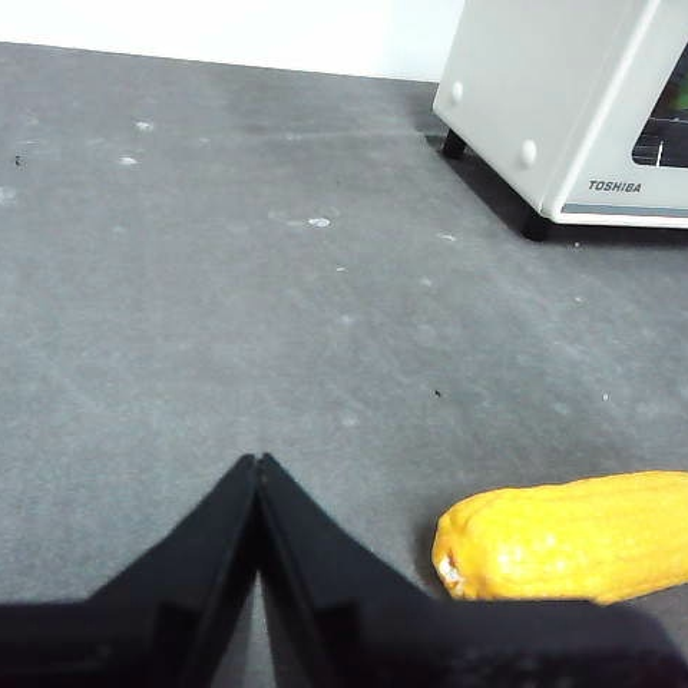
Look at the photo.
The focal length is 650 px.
[INFO] the oven located at x=561, y=101 distance along gripper axis: 34.8 centimeters.
[INFO] the corn cob located at x=575, y=538 lateral side relative to the gripper: Right.
[INFO] jaw tips to the corn cob located at x=575, y=538 forward along the tool axis: 7.1 centimeters.
[INFO] lateral correction for the oven located at x=561, y=101: Right.
